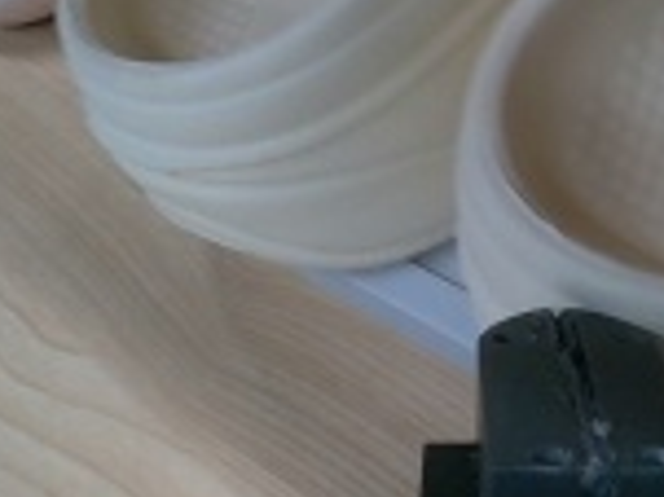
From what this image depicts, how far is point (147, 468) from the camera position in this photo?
0.19 metres

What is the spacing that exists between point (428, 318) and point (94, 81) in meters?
0.07

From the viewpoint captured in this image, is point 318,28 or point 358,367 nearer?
point 318,28

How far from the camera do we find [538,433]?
77 mm

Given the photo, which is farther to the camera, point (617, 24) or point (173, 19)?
point (173, 19)

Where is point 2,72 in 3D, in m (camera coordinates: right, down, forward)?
(-0.092, -0.049, 0.297)

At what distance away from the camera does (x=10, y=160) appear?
0.27 m

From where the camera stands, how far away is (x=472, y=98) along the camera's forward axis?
121 millimetres

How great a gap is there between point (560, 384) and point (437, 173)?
0.274ft

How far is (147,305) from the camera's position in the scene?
8.49 inches

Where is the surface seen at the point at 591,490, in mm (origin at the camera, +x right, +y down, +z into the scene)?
(21, 19, 73)

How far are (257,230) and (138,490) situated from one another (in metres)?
0.06

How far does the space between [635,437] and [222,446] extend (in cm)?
12.2

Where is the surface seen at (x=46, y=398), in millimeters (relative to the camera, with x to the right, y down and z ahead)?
(-59, 32, 211)

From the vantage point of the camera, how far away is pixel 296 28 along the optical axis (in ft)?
0.48

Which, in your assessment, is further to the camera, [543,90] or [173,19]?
[173,19]

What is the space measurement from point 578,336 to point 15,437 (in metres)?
0.15

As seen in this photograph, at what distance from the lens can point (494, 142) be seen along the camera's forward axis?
0.12 meters

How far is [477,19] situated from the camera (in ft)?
0.50

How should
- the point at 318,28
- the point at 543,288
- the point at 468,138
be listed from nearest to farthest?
1. the point at 543,288
2. the point at 468,138
3. the point at 318,28

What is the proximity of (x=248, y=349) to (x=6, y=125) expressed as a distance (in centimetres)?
12.1

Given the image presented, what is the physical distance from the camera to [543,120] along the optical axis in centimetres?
12.5

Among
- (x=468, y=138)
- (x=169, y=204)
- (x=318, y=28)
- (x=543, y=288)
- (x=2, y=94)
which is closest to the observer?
(x=543, y=288)
